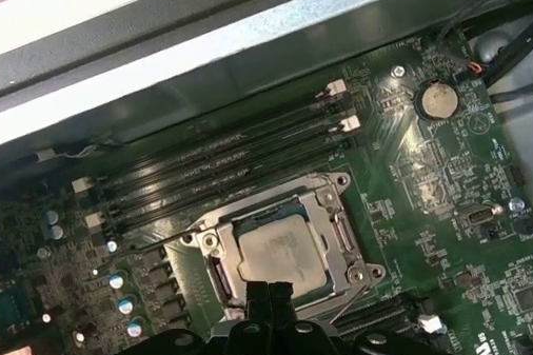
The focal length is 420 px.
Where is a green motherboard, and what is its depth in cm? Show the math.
Location: (364, 181)
Opposite edges: (58, 348), (527, 200)
Span in pixels = √((527 - 58)² + (348 - 200)²) = 492 px
Real span ≈ 28.0 cm
Distance from the camera = focal length · real span / span in pixels = 420 · 28.0 / 492 = 23.9 cm
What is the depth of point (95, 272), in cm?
23.9
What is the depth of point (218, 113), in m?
0.240
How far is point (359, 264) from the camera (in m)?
0.231
